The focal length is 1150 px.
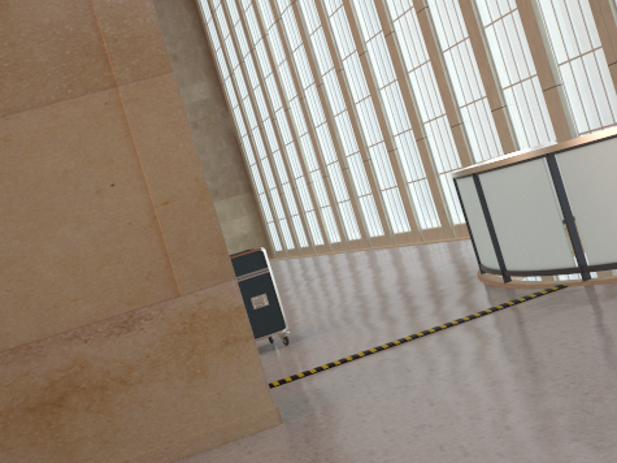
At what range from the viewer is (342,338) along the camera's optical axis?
53.1 feet

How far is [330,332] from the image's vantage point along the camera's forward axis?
17415 millimetres

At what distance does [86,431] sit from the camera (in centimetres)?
1069

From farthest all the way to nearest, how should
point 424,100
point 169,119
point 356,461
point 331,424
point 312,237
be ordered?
1. point 312,237
2. point 424,100
3. point 169,119
4. point 331,424
5. point 356,461

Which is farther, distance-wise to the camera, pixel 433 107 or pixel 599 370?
pixel 433 107

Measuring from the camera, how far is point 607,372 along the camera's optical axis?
29.2ft

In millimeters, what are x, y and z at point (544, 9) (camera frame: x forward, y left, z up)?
(26357, -5479, 5134)

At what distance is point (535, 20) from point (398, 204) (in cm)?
1532

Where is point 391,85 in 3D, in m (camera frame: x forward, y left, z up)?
(38.15, -2.77, 4.87)

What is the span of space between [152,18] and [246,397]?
371cm

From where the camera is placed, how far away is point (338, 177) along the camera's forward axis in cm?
4790

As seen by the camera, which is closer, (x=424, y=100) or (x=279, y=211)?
(x=424, y=100)

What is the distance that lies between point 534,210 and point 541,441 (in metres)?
7.73

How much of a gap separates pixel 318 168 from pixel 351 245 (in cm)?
400

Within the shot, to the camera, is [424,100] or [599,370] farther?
[424,100]

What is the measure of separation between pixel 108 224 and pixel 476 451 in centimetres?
458

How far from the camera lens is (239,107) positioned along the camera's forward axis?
205ft

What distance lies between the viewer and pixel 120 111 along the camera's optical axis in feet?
35.8

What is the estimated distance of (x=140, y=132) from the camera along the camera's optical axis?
35.8ft

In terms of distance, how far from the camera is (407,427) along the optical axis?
9.19 m

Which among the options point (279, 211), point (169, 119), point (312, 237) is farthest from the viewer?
point (279, 211)

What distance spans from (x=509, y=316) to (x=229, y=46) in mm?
49386

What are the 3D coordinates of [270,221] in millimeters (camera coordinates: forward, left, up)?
(64276, 2089, 552)
